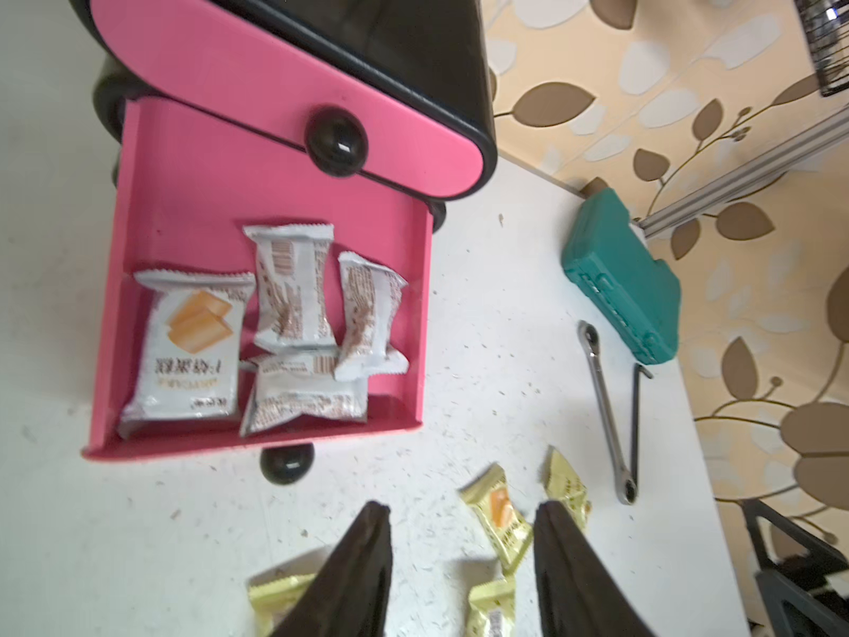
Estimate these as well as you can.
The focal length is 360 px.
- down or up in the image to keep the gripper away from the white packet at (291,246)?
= down
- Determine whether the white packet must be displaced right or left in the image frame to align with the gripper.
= right
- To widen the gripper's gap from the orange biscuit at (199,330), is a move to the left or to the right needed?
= right
